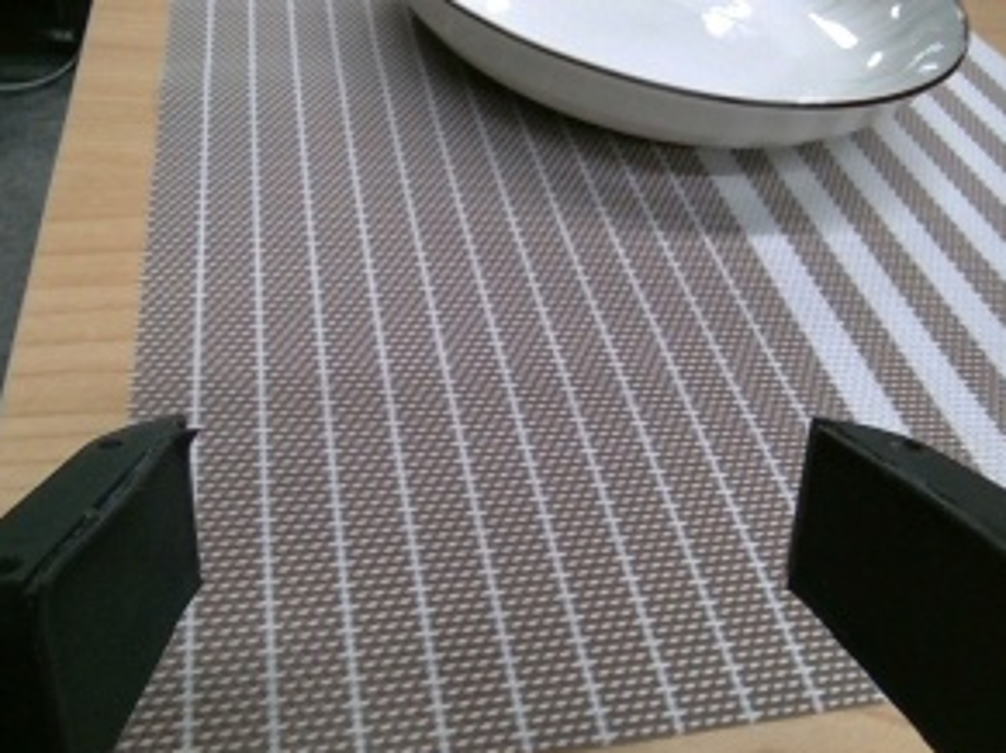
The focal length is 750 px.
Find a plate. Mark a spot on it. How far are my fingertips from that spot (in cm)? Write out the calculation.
Where the fingertips would meet: pixel (492, 464), depth ≈ 11.4 cm
Plate: pixel (817, 53), depth ≈ 25.1 cm
Forward = object depth - fingertip depth = 25.1 - 11.4 = 13.7 cm
Right of the fingertips ≈ 12.1 cm
Down from the fingertips ≈ -13.0 cm
Total distance = √(forward² + right² + down²) = √(13.7² + 12.1² + (-13.0)²) = 22.4 cm
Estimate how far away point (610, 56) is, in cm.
24.1
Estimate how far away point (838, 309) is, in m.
0.183
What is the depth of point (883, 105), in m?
0.185
